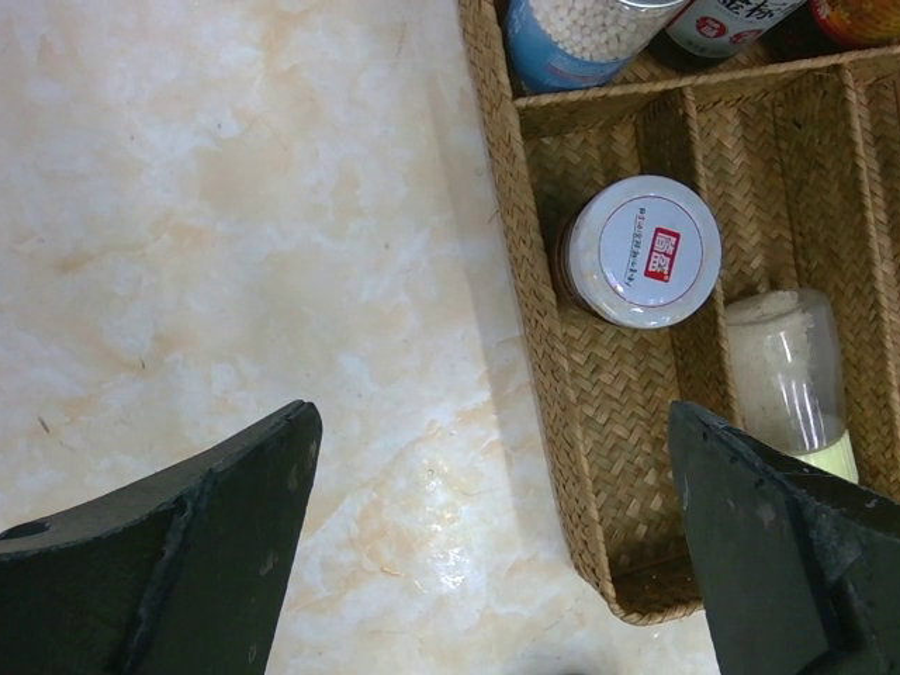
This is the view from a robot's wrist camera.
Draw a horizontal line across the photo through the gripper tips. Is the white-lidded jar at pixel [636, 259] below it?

no

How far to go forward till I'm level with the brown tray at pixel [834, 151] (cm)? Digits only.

19.2

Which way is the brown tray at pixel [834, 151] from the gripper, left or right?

right

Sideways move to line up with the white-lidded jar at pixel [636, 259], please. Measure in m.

0.058 right

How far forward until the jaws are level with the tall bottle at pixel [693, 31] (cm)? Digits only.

22.6

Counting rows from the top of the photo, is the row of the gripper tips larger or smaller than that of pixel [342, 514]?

smaller

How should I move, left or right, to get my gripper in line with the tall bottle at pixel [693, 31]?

right

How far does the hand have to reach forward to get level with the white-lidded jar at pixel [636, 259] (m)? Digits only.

0.099

